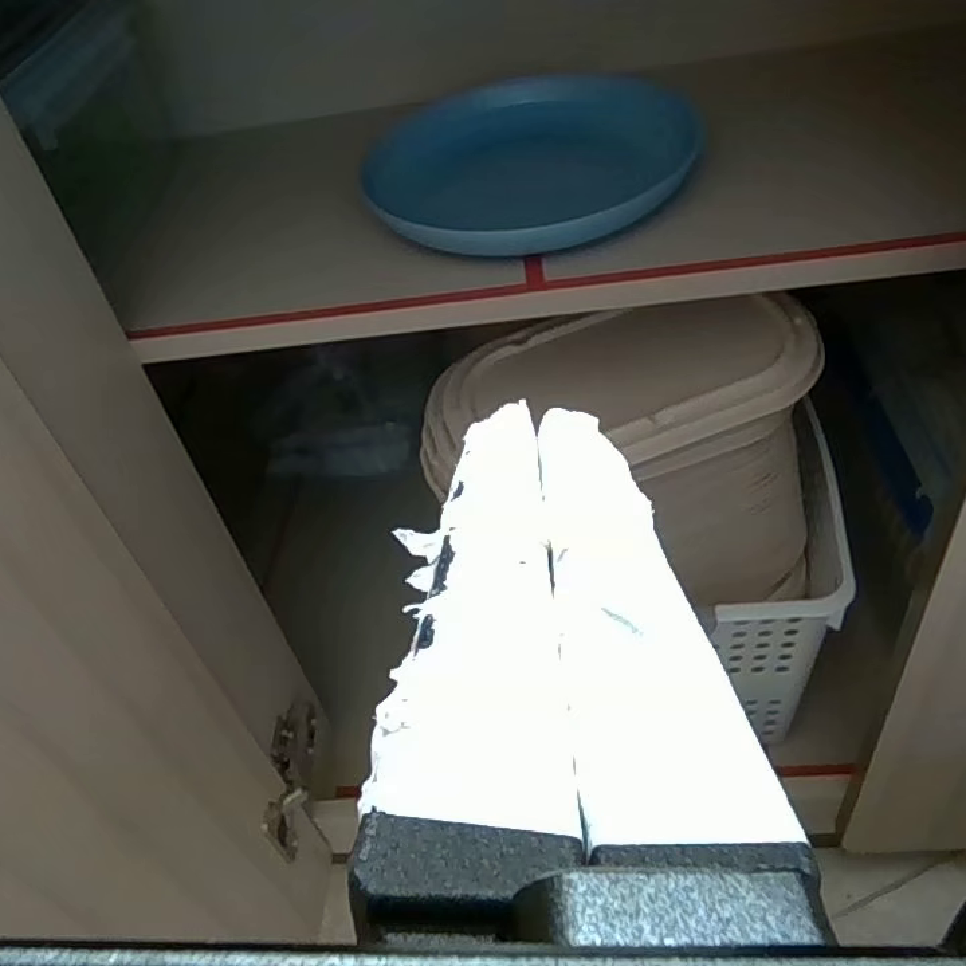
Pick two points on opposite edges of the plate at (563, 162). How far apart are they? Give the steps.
Real span ~ 19.5 cm
Edge pixels: (361, 188), (705, 145)
Apparent span = sqrt((705 - 361)**2 + (188 - 145)**2) = 347 px
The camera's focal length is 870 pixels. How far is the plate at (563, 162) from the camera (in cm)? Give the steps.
Depth = focal length * real span / apparent span = 870 * 19.5 / 347 = 48.9 cm
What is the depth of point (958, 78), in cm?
51.7
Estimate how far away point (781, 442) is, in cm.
53.7
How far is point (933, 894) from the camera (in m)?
0.661
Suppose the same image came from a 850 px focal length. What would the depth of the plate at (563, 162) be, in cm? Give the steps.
Depth = focal length * real span / apparent span = 850 * 19.5 / 347 = 47.8 cm
